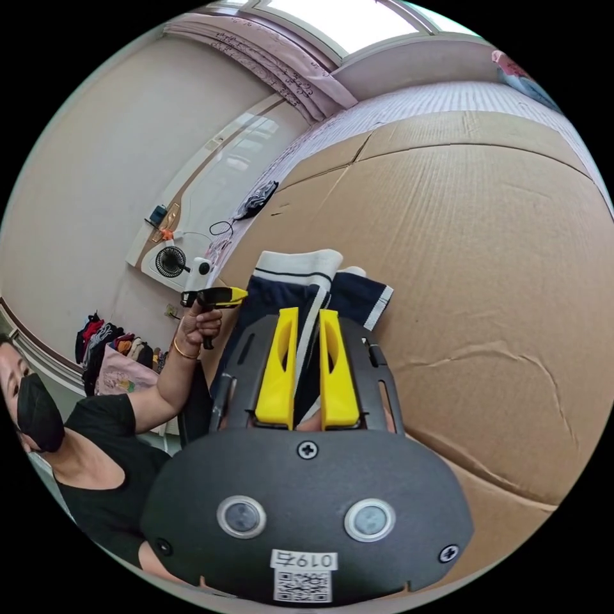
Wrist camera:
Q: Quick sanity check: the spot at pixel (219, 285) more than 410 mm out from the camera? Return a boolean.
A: True
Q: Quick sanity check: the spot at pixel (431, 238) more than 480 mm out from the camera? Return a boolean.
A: False
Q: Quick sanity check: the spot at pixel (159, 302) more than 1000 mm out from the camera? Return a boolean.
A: True
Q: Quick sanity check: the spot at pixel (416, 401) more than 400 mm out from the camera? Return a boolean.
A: False
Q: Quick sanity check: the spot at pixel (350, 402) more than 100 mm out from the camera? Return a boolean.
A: False
